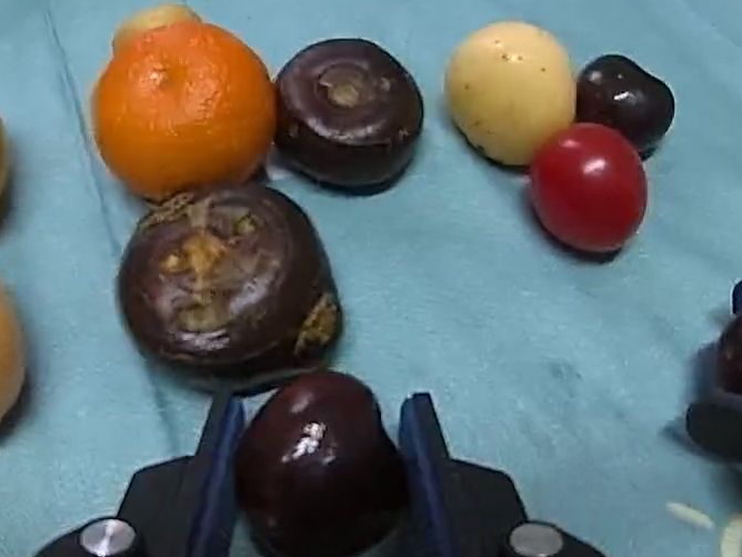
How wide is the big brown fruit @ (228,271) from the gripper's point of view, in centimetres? I'd put it at 4 centimetres.
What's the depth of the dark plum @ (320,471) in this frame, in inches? Depth: 4 inches.
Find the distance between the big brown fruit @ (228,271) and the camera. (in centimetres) Around 13 centimetres.
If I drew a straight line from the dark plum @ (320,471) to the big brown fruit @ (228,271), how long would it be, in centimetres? Estimated: 4 centimetres.
